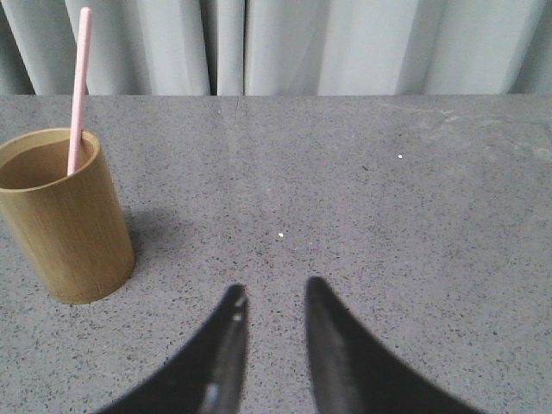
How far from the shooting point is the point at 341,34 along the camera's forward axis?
637mm

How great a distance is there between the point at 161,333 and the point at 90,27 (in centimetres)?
24.6

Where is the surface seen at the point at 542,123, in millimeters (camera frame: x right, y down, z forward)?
(376, -102, 598)

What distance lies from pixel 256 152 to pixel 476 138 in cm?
29.4

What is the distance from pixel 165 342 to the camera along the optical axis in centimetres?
33.9

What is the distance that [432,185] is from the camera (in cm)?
49.4

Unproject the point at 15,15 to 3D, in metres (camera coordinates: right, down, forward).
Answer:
(-0.358, -0.252, 0.595)

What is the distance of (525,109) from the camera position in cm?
63.0

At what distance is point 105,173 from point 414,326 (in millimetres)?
275

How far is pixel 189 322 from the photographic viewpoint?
35.4cm

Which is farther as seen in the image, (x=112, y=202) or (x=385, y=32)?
(x=385, y=32)

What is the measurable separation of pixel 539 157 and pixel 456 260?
23.2 cm

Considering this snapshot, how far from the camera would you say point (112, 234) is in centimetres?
34.7

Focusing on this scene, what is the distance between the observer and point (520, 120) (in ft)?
1.988

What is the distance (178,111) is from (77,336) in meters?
0.368

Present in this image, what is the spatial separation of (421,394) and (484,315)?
0.342 meters

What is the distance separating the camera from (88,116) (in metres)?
0.613

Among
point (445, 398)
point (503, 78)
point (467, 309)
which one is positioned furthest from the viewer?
point (503, 78)

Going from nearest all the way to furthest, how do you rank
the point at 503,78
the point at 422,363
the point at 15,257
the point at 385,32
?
the point at 422,363 → the point at 15,257 → the point at 385,32 → the point at 503,78

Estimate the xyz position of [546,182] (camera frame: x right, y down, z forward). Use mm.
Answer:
(317, -17, 497)

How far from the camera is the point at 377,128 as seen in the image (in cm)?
58.7

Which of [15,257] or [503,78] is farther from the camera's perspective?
[503,78]

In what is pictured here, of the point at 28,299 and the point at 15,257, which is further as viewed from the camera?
the point at 15,257
